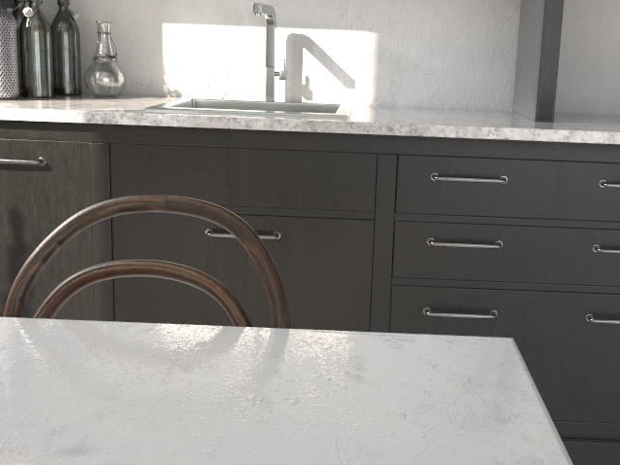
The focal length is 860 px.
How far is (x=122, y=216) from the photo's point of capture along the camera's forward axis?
2.24 meters

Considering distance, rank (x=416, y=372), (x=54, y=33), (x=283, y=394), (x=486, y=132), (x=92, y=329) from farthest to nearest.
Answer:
(x=54, y=33) > (x=486, y=132) > (x=92, y=329) > (x=416, y=372) > (x=283, y=394)

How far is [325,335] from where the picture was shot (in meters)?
1.06

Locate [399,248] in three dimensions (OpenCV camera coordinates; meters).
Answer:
(0.23, 0.04, 2.21)

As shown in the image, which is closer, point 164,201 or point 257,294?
point 164,201

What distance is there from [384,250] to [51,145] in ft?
2.90

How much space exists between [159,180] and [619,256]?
119 centimetres

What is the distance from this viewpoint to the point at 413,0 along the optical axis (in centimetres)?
266

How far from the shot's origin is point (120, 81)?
2.63 meters

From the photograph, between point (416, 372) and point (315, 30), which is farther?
point (315, 30)

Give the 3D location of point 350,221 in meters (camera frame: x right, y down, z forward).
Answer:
(0.10, -0.03, 2.20)

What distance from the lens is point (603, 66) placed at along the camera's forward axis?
2658 millimetres

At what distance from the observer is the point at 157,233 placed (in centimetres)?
225

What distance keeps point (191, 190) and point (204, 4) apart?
0.78 meters

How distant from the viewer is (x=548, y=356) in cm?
224

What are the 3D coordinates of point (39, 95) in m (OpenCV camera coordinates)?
(-0.77, -0.39, 2.51)

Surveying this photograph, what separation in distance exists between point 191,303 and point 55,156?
0.50m

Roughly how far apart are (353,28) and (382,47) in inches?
4.1

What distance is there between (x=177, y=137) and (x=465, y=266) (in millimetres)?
800

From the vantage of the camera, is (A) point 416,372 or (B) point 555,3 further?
(B) point 555,3

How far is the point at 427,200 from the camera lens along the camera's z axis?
218 centimetres

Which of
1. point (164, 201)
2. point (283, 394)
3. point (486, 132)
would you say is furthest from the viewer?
point (486, 132)

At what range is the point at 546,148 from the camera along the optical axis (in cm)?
213
